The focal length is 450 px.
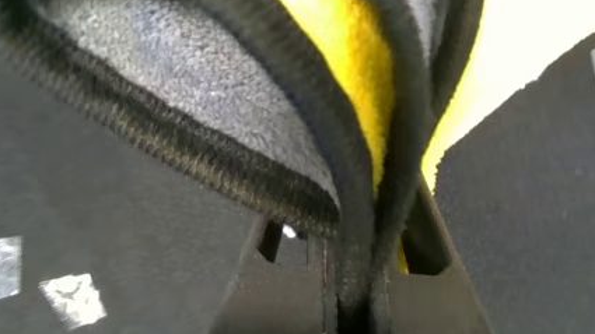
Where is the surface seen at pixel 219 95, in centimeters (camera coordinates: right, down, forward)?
(-1.5, -1.3, 8.6)

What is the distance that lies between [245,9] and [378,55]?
2.6cm

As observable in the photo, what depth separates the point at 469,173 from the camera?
22.8 centimetres

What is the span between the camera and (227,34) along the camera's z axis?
0.257ft

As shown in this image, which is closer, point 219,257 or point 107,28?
point 107,28

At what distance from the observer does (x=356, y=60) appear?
0.270 ft

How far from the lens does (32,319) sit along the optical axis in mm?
199

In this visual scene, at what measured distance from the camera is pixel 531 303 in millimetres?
242

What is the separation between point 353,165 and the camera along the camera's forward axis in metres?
0.083

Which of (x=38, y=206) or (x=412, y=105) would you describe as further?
(x=38, y=206)

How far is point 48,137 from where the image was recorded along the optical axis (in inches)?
7.61

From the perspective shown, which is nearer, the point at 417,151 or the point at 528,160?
the point at 417,151

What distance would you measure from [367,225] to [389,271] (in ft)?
0.033

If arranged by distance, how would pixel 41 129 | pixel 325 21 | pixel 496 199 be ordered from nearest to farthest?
pixel 325 21
pixel 41 129
pixel 496 199

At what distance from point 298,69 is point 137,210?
0.149 m

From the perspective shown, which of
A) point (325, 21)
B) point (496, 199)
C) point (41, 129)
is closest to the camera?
point (325, 21)

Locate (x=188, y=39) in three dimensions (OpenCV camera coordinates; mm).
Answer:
(-19, -23, 81)

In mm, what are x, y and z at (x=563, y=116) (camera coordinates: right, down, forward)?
(138, -26, 234)

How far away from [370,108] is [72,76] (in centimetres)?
5.7

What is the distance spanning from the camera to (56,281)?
0.653 ft

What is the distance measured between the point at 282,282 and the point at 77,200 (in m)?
0.148

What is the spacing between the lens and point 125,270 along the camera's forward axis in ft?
0.669

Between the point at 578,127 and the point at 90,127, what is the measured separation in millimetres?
241
